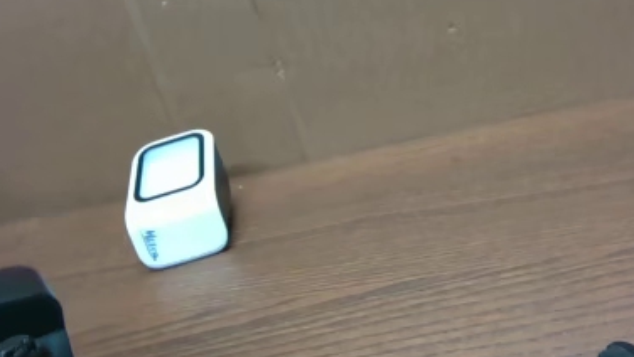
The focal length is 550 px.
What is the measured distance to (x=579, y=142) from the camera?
514 millimetres

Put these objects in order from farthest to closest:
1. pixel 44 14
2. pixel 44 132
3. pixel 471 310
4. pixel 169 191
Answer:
pixel 44 132
pixel 44 14
pixel 169 191
pixel 471 310

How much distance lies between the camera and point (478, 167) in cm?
52.8

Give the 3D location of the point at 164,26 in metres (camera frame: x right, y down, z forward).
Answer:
(-0.170, -0.171, 0.614)

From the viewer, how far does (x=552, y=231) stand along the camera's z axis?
408 millimetres

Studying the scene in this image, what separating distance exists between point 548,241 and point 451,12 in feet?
0.90

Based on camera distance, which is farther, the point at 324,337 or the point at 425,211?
the point at 425,211

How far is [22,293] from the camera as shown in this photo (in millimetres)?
217

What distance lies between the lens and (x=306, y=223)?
529mm

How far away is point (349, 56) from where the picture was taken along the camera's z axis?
598 mm

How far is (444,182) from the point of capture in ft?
1.71

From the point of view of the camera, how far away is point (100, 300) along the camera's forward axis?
0.51 m

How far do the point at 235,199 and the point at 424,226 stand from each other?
0.24 m

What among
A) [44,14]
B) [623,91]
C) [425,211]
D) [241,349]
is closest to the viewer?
[241,349]

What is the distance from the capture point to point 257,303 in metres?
0.44

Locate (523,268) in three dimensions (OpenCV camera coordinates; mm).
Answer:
(146, 63, 381)

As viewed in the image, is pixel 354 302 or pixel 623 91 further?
pixel 623 91

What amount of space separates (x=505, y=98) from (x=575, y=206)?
0.657ft

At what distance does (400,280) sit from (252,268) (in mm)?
141

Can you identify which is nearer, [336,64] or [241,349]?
[241,349]

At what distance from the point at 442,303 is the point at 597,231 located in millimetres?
129

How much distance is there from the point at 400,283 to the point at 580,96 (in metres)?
0.33

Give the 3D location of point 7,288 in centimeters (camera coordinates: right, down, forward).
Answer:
(-12.3, 4.4, 22.1)
